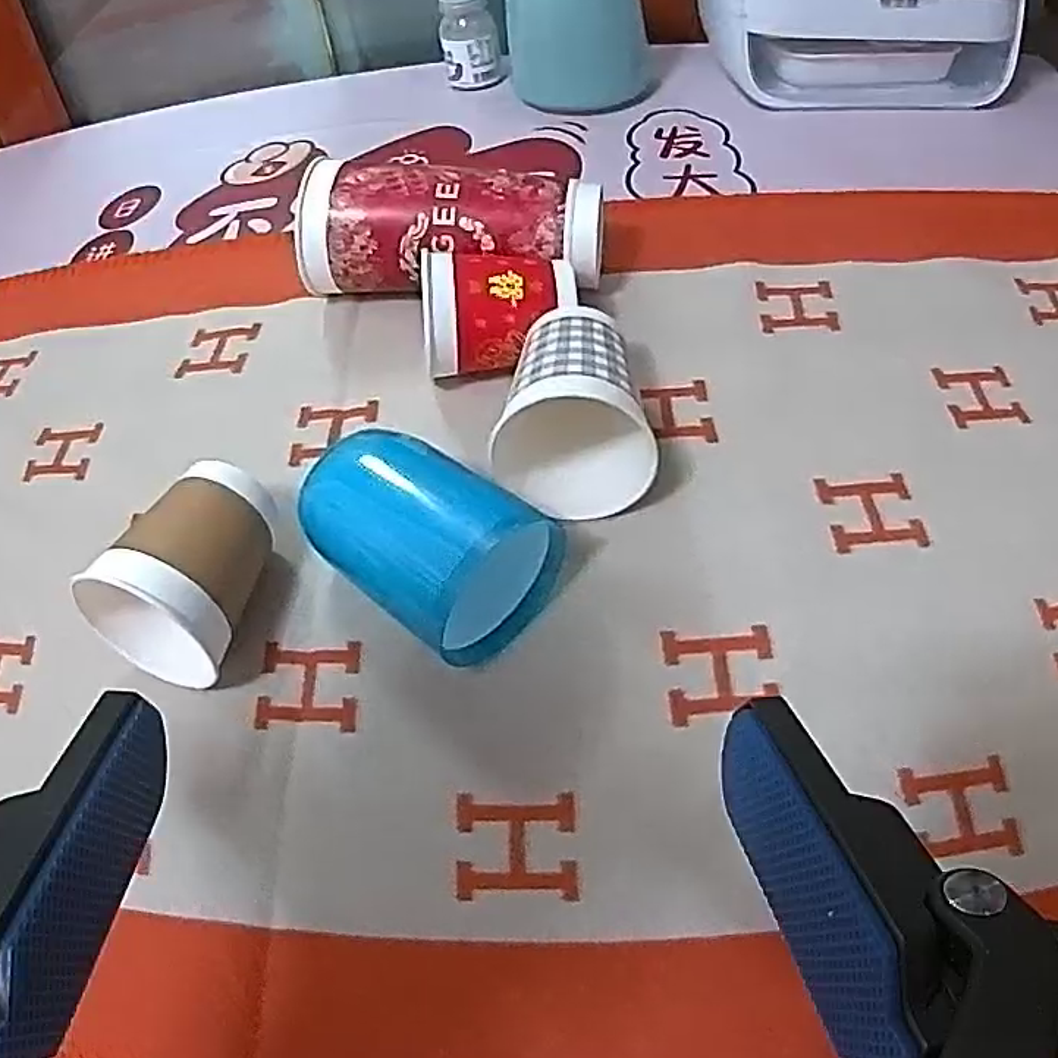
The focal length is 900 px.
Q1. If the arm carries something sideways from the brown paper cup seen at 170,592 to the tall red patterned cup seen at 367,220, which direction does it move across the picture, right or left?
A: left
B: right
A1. B

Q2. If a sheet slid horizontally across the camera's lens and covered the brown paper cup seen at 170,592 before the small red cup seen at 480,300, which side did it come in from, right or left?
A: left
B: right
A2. A

